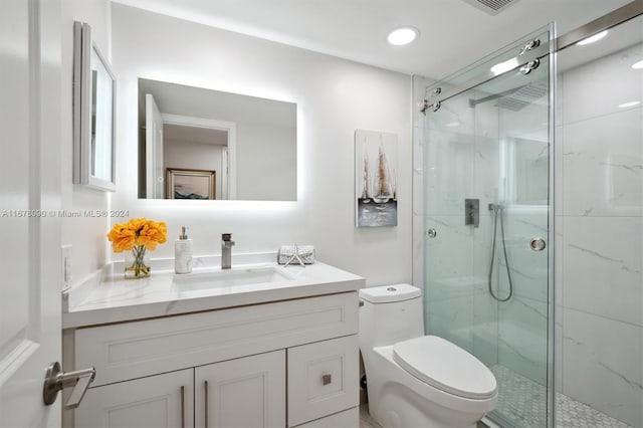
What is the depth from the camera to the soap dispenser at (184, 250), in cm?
143.3
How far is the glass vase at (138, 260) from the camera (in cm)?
136.6
